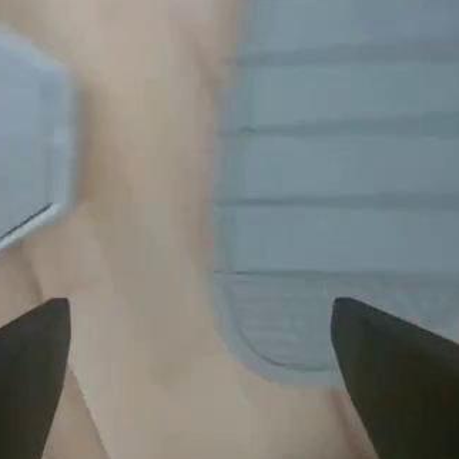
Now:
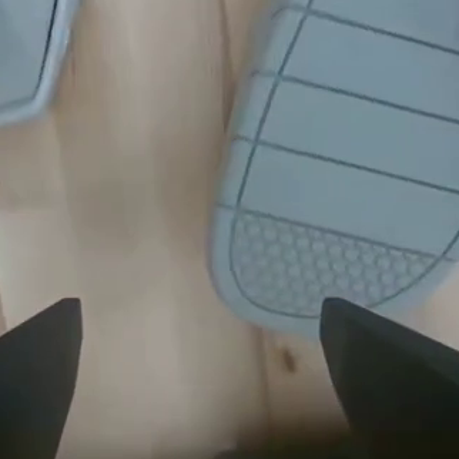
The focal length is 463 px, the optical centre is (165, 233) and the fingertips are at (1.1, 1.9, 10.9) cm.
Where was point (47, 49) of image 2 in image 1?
[50, 159]
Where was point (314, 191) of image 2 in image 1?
[303, 238]
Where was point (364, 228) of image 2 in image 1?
[370, 263]
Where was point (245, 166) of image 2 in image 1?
[221, 228]
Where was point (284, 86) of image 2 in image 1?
[243, 140]
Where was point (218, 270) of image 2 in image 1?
[226, 334]
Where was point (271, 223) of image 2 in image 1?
[266, 279]
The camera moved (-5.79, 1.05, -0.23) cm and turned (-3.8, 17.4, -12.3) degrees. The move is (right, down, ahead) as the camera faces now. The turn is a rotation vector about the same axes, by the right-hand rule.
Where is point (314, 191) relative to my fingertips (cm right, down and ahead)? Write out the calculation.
In image 1: (303, 238)
Lens distortion: small
With the camera's turn undone = (303, 238) rotated by (3.8, -17.4, 12.3) degrees = (159, 221)
Parallax in x = 159 − 314 = -155 px
Pixels from centre = 159 − 165 = -6 px
Depth = (focal length × move right − pixels from centre × move ahead) ÷ parallax = (463 × (-5.79) − (-6) × (-0.23)) ÷ (-155) = (-2680.77 − 1.38) ÷ (-155) = -2682.15 ÷ (-155) = 17.3 cm
Right of the camera = (x − centre x) × depth ÷ focal length = (314 − 165) × 17.3 ÷ 463 = 5.6 cm
Down from the camera = (y − centre y) × depth ÷ focal length = (191 − 233) × 17.3 ÷ 463 = -1.6 cm
Offset = (right, down, depth) − fingertips = (5.6, -1.6, 17.3) − (1.1, 1.9, 10.9) = (4.5, -3.5, 6.4) cm
If I closed now, would that point be between the fingertips? no
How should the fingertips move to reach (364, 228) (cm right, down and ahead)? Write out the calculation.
In image 1: (370, 263)
Lens distortion: small
With the camera's turn undone = (370, 263) rotated by (3.8, -17.4, 12.3) degrees = (211, 256)
Parallax in x = 211 − 364 = -153 px
Pixels from centre = 211 − 165 = 46 px
Depth = (focal length × move right − pixels from centre × move ahead) ÷ parallax = (463 × (-5.79) − 46 × (-0.23)) ÷ (-153) = (-2680.77 − (-10.58)) ÷ (-153) = -2670.19 ÷ (-153) = 17.5 cm
Right of the camera = (x − centre x) × depth ÷ focal length = (364 − 165) × 17.5 ÷ 463 = 7.5 cm
Down from the camera = (y − centre y) × depth ÷ focal length = (228 − 233) × 17.5 ÷ 463 = -0.2 cm
Offset = (right, down, depth) − fingertips = (7.5, -0.2, 17.5) − (1.1, 1.9, 10.9) = (6.4, -2.1, 6.6) cm
If I closed now, would that point be between the fingertips? no
